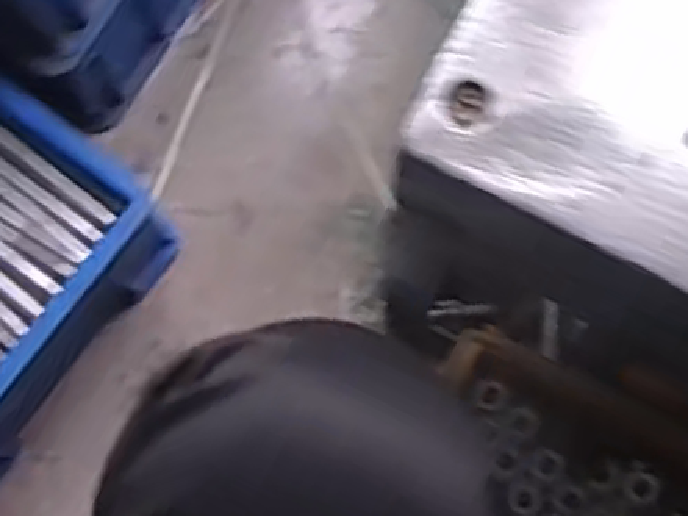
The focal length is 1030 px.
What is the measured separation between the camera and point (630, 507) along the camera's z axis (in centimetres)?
81.3

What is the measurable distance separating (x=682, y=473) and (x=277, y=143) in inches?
17.38

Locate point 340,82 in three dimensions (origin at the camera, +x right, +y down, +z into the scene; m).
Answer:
(-0.004, -0.160, 0.934)

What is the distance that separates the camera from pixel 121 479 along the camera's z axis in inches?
16.49

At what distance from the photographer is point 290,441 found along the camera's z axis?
15.10 inches

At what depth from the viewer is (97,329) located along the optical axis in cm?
88.8

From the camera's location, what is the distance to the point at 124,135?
3.023 feet

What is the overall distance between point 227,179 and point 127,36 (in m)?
0.152

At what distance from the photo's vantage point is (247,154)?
93.2 cm

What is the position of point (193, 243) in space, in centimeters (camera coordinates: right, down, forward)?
(-13.1, -1.4, 89.6)

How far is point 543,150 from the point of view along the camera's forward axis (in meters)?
0.443

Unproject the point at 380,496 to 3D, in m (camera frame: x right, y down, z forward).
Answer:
(0.014, 0.088, 0.387)

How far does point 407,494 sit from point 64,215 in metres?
0.463

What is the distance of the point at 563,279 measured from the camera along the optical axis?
2.757ft

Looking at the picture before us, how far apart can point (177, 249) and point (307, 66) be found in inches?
8.02

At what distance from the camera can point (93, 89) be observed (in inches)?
35.16
